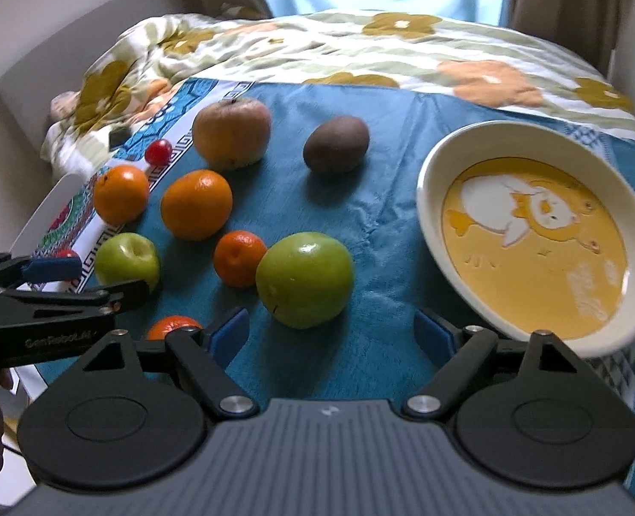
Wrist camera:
| direct distance the surface at (491, 457)–the yellow-and-cream bowl at pixel (432, 187) (inches) | 7.2 |
| the yellow-and-cream bowl at pixel (432, 187) depth estimate (inches) | 7.8 |
| Distance (the surface at (296, 389), the surface at (531, 222)) (inches) | 7.6 |
| the surface at (82, 54) depth (from camera) (inches) | 32.7 |
